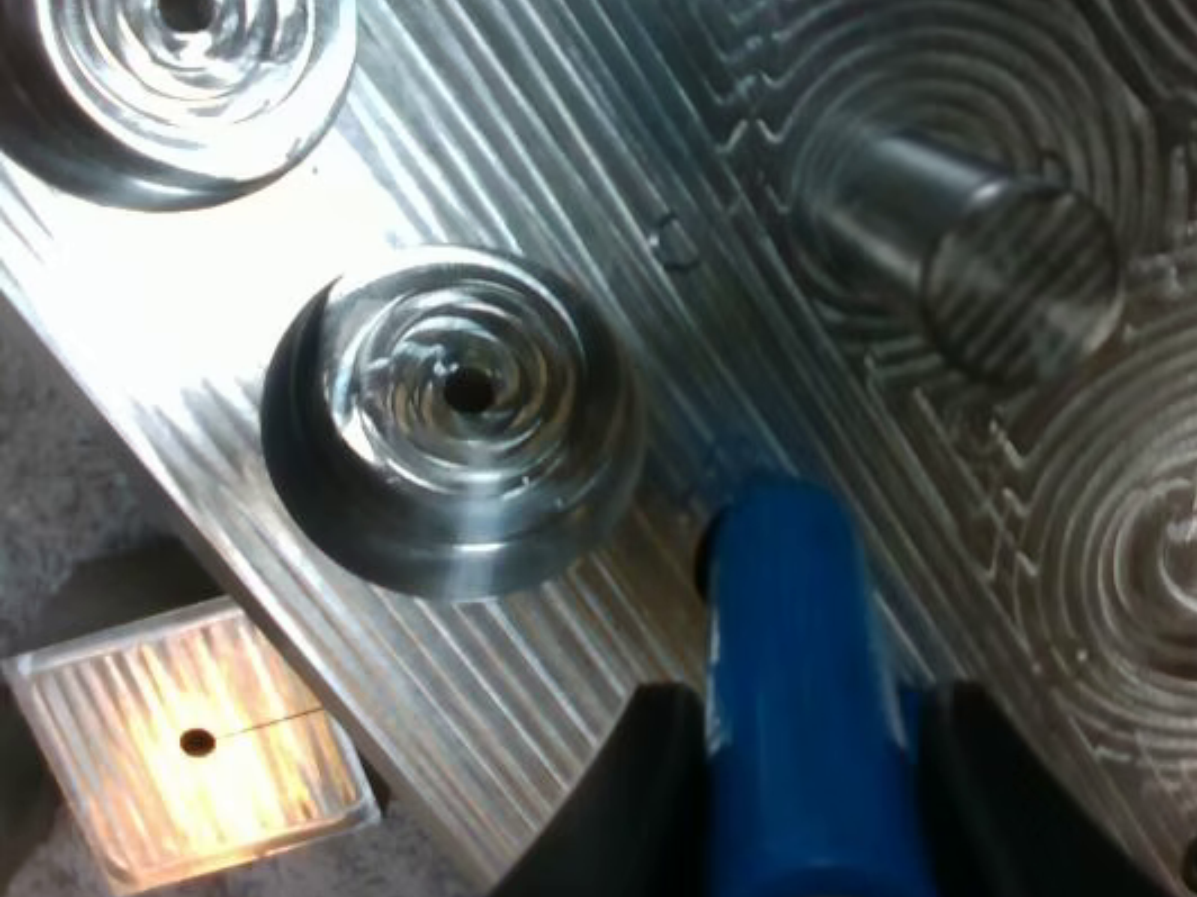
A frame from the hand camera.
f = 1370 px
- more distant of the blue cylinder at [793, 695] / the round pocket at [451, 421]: the round pocket
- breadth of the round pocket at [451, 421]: 4.1 centimeters
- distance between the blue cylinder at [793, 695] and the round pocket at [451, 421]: 6.5 centimeters
